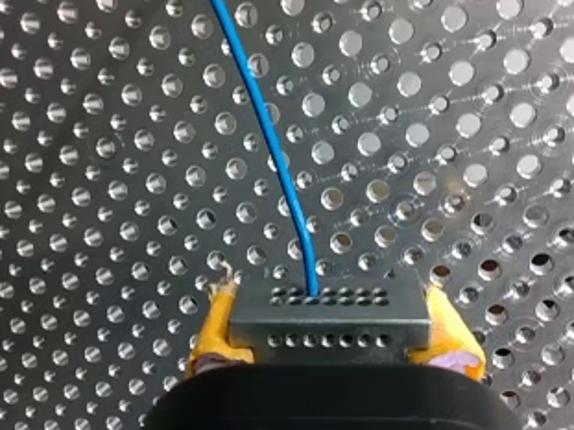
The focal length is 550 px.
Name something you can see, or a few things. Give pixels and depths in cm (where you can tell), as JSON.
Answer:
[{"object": "blue cable", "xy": [272, 144]}, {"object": "counter", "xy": [65, 179], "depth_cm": 27.2}, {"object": "black connector", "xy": [329, 314]}]

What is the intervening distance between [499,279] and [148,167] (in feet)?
0.53

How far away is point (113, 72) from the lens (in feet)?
0.83

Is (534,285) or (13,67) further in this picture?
(13,67)

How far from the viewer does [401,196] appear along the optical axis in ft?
0.75

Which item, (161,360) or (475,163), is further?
(161,360)

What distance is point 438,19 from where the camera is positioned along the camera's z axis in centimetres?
21.1

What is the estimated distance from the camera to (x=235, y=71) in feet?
0.78

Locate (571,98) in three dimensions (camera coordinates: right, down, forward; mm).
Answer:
(106, -43, 204)

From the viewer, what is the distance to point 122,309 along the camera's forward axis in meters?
0.28

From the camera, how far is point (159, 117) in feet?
0.83

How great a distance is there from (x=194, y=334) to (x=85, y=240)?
0.07m

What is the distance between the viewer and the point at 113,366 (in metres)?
0.29

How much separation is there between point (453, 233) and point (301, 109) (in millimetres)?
81

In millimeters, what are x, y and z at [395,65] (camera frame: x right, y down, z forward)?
(43, -59, 219)

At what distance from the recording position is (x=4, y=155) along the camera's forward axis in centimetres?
27.8

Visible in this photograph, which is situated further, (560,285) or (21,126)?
(21,126)
